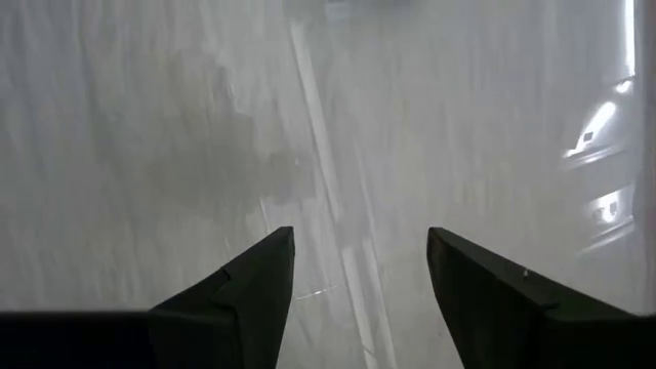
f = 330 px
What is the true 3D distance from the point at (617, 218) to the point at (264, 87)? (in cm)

32.4 cm

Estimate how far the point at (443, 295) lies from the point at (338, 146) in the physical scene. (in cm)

13.1 cm

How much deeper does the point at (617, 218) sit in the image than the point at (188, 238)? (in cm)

10.5 cm

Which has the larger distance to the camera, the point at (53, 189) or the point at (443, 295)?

the point at (53, 189)

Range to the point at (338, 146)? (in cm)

20.9 cm

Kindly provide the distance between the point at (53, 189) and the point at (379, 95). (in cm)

18.7 cm

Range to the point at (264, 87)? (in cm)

19.1 cm

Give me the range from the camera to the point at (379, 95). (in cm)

21.3 cm

